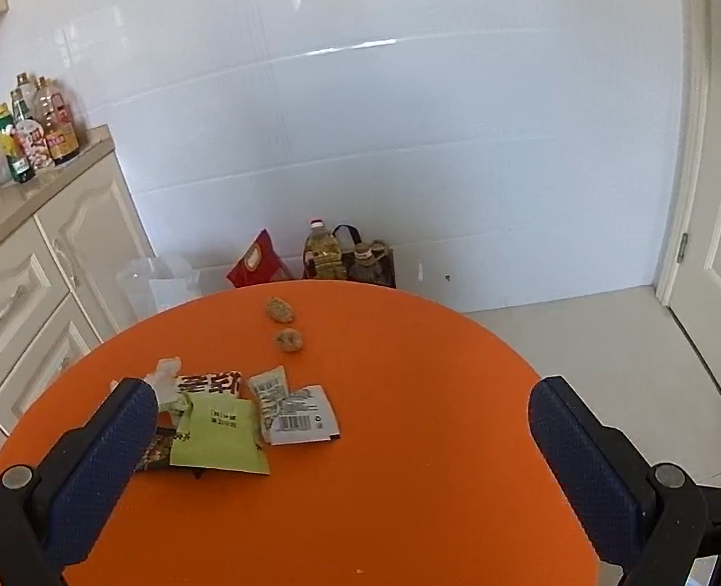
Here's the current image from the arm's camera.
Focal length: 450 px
Taking depth into account, what's the distance between the round orange table at x=387, y=501 and the spot at x=112, y=144? Tell me briefly. Approximately 1.300 m.
The crumpled white tissue at x=166, y=375 — depth? Tell me briefly. 0.385 m, roughly.
what depth is the round orange table at x=387, y=501 at
Tell me briefly. About 0.315 m.
What is the true 3D distance from the spot at x=623, y=351 to the crumpled white tissue at x=166, y=375? Tell me briefly. Roughly 1.350 m in a straight line.
What's the camera's distance to the green packet at x=219, y=432? Tell me briefly. 0.351 m from the camera.
depth of the spot at x=623, y=351
Tell me briefly. Maybe 1.256 m.
The red wrapper at x=208, y=382 or the spot at x=88, y=97, farther from camera? Answer in a sentence. I think the spot at x=88, y=97.
